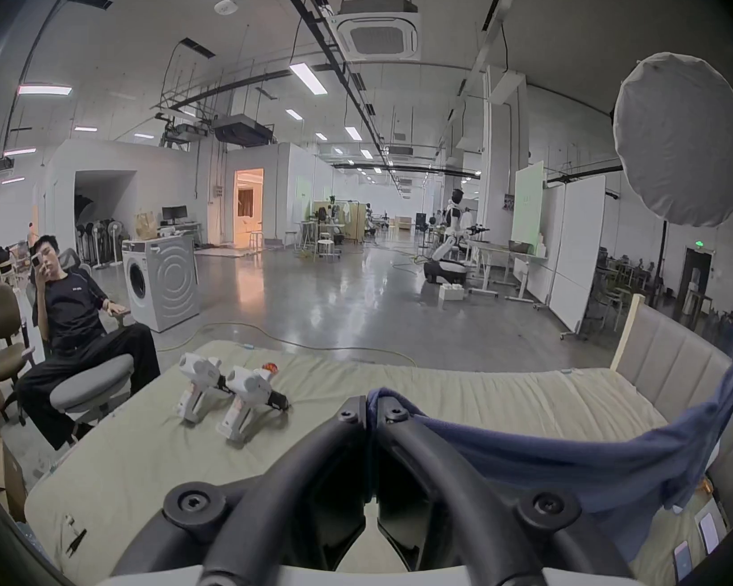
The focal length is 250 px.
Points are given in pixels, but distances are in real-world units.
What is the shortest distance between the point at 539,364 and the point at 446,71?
6.266 m

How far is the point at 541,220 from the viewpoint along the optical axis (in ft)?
10.600

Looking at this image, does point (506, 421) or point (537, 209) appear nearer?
point (506, 421)

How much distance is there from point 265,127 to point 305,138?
132.2 centimetres

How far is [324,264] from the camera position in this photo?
495.2cm

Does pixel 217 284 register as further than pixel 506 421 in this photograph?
Yes

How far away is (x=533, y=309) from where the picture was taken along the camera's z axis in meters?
3.053

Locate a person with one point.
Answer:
(67, 316)

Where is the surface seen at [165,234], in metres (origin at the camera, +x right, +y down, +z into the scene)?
(-1.875, -0.533, 1.837)

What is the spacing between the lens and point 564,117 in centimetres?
414.9

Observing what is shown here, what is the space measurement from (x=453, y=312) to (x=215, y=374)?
270.7cm

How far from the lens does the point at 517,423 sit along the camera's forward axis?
636mm

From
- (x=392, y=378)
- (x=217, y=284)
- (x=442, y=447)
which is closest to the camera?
(x=442, y=447)

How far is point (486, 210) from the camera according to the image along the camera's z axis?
16.546 feet

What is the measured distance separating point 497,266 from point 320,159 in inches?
229.67

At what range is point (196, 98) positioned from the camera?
3.564 metres

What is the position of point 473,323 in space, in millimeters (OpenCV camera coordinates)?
(1175, 338, 2609)

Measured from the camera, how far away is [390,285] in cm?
383.2
